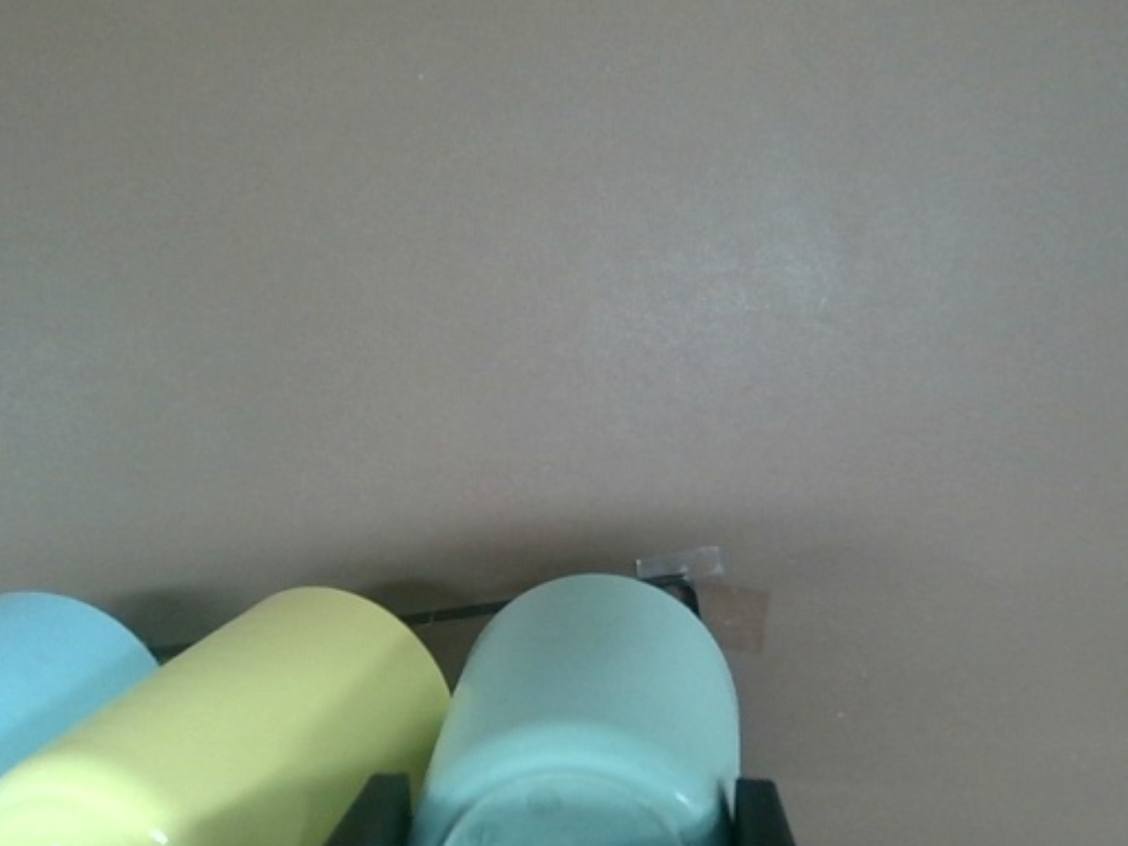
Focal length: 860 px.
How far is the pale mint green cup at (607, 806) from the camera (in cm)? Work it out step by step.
Real span ~ 5.1 cm
Edges: (422, 798), (732, 812)
Apparent span = sqrt((732 - 422)**2 + (812 - 798)**2) = 310 px
Distance from the camera = focal length * real span / apparent span = 860 * 5.1 / 310 = 14.1 cm
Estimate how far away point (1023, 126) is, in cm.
29.1
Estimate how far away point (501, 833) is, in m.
0.133
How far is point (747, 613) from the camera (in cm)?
31.0
